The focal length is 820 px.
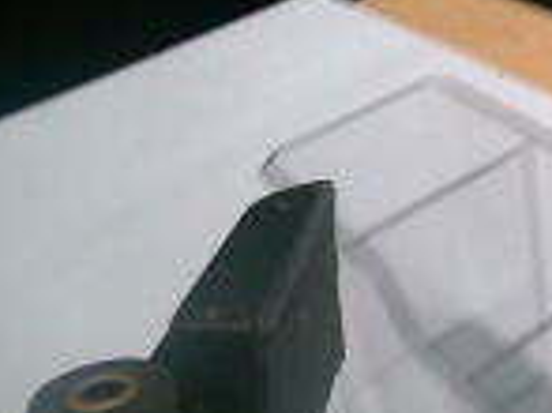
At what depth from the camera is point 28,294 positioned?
1.250 feet

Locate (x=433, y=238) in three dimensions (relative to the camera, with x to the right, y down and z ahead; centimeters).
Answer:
(4.4, 0.9, 22.2)

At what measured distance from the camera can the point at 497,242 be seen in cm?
23.1

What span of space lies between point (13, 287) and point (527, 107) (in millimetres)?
253

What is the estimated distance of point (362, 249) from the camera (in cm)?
18.9

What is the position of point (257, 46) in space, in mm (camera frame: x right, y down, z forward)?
(-9, -101, 531)

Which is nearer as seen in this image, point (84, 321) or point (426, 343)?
point (426, 343)

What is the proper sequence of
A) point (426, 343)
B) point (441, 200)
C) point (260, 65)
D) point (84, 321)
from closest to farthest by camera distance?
point (426, 343) → point (441, 200) → point (84, 321) → point (260, 65)

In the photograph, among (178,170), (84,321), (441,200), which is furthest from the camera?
(178,170)

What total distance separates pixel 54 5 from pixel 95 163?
524mm

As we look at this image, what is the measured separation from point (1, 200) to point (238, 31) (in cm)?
19.2

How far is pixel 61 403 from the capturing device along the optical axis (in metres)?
0.07

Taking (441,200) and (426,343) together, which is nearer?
(426,343)

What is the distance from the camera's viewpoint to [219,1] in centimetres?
103.4

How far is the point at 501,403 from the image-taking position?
0.16m

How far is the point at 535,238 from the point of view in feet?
0.75

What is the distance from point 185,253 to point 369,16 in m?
0.23

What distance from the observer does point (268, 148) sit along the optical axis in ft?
1.41

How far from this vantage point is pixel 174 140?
46.1 centimetres

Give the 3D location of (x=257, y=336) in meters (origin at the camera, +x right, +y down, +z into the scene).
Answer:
(-0.001, 0.011, 0.073)

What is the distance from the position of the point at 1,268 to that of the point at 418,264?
23.7 cm

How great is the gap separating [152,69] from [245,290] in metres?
0.48
